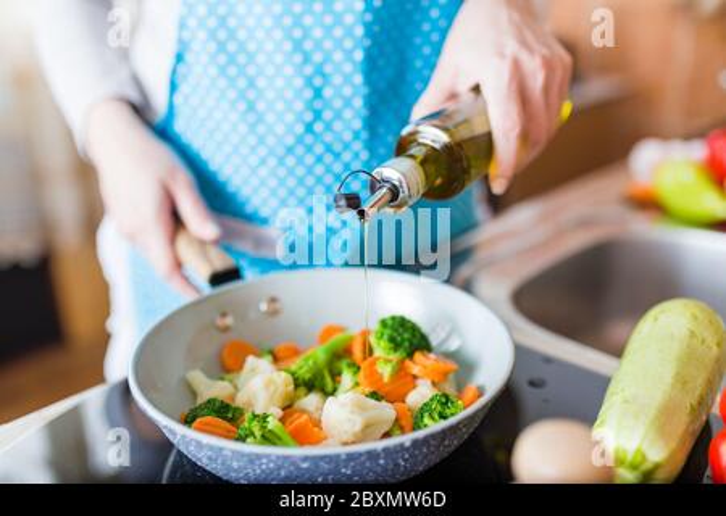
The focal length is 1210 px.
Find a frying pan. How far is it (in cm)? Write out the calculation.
Position in the image: (300, 323)
Opposite edges: (133, 358), (510, 365)
Size in pixels = sqrt((510 - 133)^2 + (365 - 358)^2) = 377 px
Actual size: about 24.2 cm
Distance = focal length * actual size / size in pixels = 1210 * 24.2 / 377 = 77.7 cm
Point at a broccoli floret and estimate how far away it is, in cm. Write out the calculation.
Position in the image: (320, 365)
Opposite edges: (300, 386), (347, 334)
Size in pixels = sqrt((347 - 300)^2 + (386 - 334)^2) = 70 px
Actual size: about 4.3 cm
Distance = focal length * actual size / size in pixels = 1210 * 4.3 / 70 = 74.3 cm
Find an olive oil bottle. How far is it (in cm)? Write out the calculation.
Position in the image: (433, 158)
Opposite edges: (341, 210), (570, 102)
Size in pixels = sqrt((570 - 341)^2 + (210 - 102)^2) = 253 px
Actual size: about 16.6 cm
Distance = focal length * actual size / size in pixels = 1210 * 16.6 / 253 = 79.4 cm
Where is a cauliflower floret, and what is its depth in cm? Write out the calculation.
Position in the image: (355, 418)
Opposite edges: (323, 418), (394, 418)
Size in pixels = 394 - 323 = 71 px
Actual size: about 4.0 cm
Distance = focal length * actual size / size in pixels = 1210 * 4.0 / 71 = 68.2 cm
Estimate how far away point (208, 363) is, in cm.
78.4
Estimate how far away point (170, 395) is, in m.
0.736
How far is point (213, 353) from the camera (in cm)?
78.9
